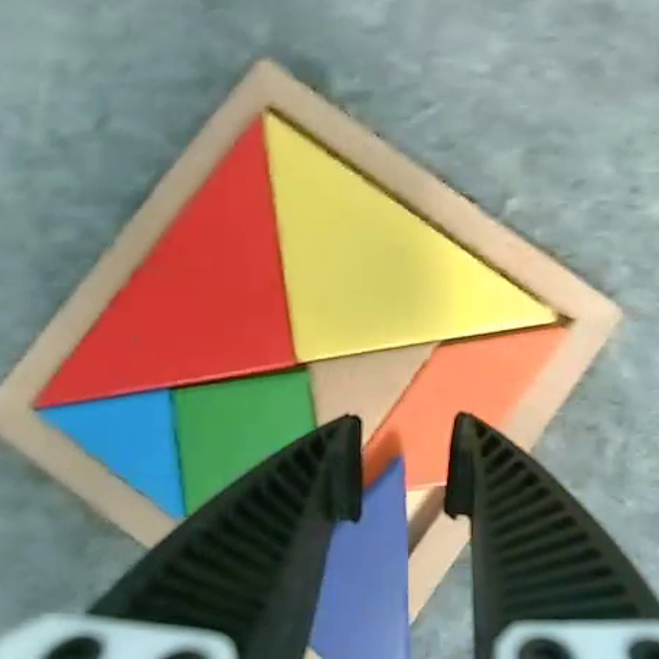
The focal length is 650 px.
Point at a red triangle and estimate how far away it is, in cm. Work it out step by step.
Location: (201, 313)
Edge pixels: (146, 261), (283, 367)
Span in pixels = sqrt((283 - 146)**2 + (367 - 261)**2) = 173 px
Physical span ~ 4.7 cm
Distance = focal length * physical span / span in pixels = 650 * 4.7 / 173 = 17.7 cm
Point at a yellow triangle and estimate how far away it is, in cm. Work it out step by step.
Location: (377, 280)
Edge pixels: (309, 361), (412, 215)
Span in pixels = sqrt((412 - 309)**2 + (361 - 215)**2) = 179 px
Physical span ~ 4.8 cm
Distance = focal length * physical span / span in pixels = 650 * 4.8 / 179 = 17.4 cm
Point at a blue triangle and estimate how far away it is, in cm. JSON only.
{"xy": [127, 431], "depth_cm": 17.1}
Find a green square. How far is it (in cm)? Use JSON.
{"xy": [232, 421], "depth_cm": 17.1}
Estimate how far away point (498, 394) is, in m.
0.172
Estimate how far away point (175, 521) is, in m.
0.170
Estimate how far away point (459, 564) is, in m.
0.175
